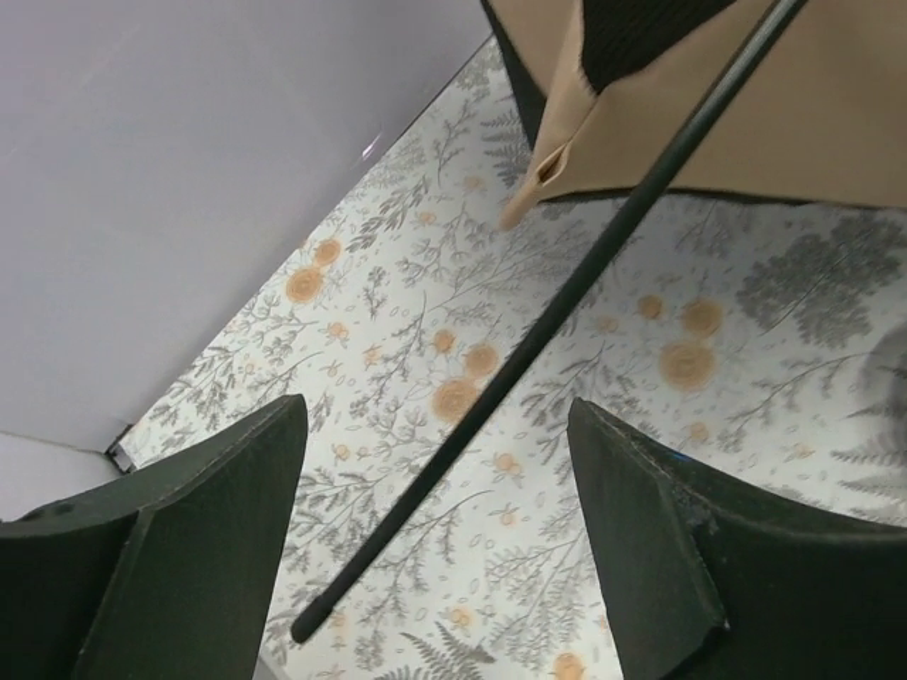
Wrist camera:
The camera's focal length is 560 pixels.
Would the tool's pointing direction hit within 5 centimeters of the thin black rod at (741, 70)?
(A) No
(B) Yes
(A)

